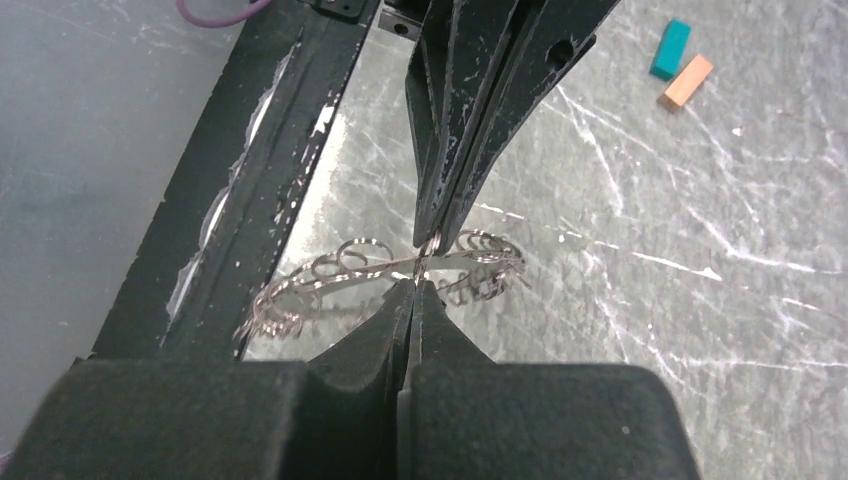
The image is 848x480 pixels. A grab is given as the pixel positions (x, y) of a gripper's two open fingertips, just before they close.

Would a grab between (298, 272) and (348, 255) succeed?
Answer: No

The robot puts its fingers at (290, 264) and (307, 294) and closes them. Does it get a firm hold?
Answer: Yes

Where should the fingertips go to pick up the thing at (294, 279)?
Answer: [[283, 265], [303, 300]]

